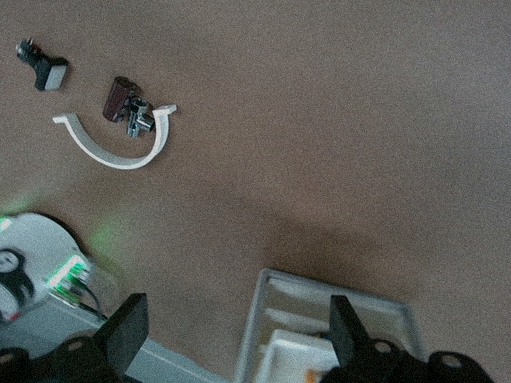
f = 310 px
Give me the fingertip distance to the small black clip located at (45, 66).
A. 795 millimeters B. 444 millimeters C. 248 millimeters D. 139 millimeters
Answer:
B.
